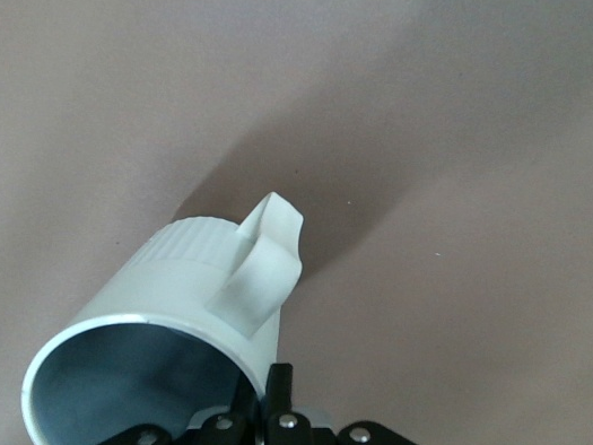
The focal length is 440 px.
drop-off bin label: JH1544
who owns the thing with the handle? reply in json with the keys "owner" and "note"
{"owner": null, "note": "can't tell who owns it from the photo"}
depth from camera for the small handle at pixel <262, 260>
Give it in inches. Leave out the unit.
5.6
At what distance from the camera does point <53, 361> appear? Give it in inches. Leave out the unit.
5.5
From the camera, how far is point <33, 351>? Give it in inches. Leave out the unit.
10.5
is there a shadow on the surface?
yes, there's a soft dark shadow on it.
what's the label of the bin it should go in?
the drop-off bin label is JH1544.
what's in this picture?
a white mug with its open end facing the camera, next to black gripper fingers over a plain brownish-grey surface.
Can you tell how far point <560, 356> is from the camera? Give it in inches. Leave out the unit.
10.0
